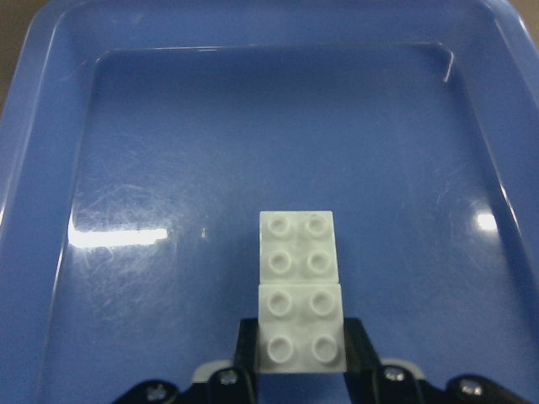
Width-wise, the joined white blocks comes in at 31 mm.
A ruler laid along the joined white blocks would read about 62 mm.
